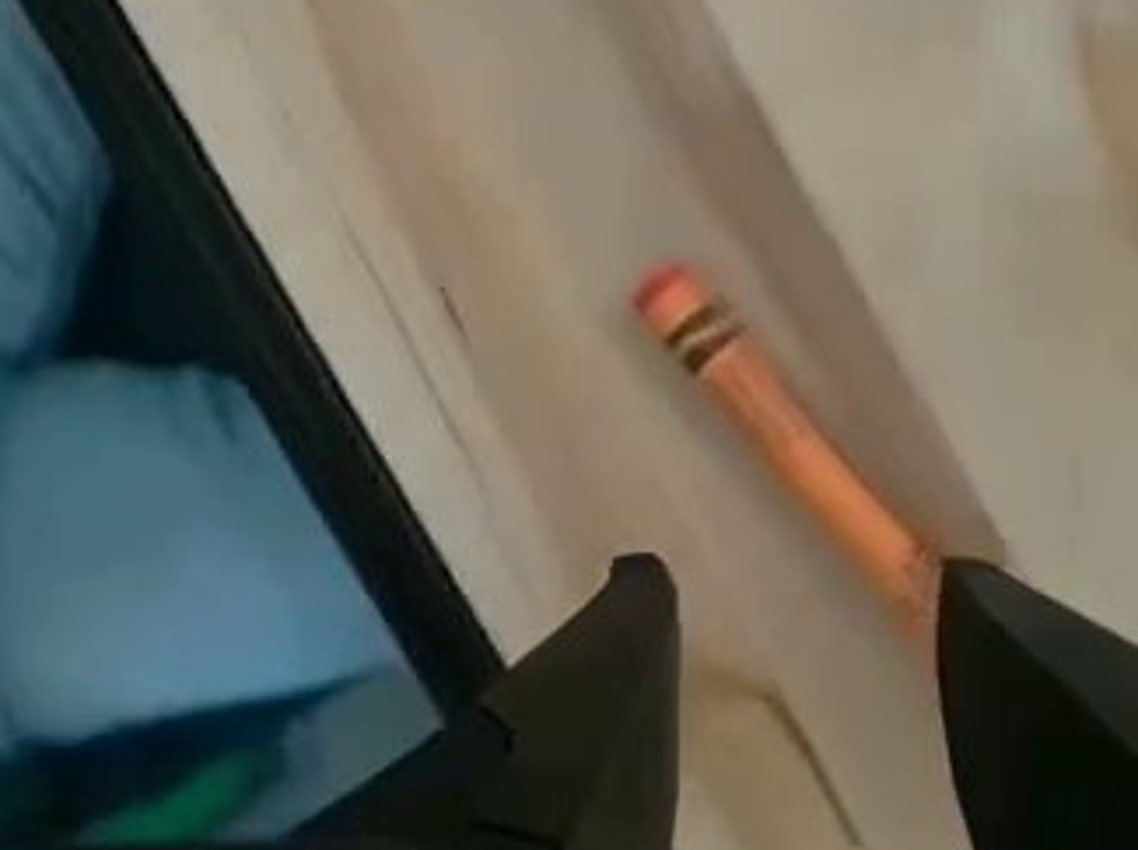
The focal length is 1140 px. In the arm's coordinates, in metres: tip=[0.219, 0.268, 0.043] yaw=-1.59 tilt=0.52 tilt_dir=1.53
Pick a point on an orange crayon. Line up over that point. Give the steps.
Orange crayon: at (782, 421)
Where the gripper would land: (985, 444)
Offset right in the picture: about -0.027 m
Offset up in the picture: about 0.000 m
Picture right, in the arm's axes = (cos(yaw), sin(yaw)) = (cos(-1.59), sin(-1.59)) = (-0.019, -1.000)
Picture up, in the arm's axes = (-sin(yaw), cos(yaw)) = (1.000, -0.019)
Move = offset right * picture right + offset up * picture up = -0.027 * (-0.019, -1.000) + 0.000 * (1.000, -0.019) = (0.001, 0.027) m
Target = tip + move = (0.219, 0.268) + (0.001, 0.027) = (0.220, 0.295) m
Distance to move = sqrt(0.001^2 + 0.027^2) = 0.027 m
Lined up before the move (within 0.02 m)? 0.027 >= 0.02, so no
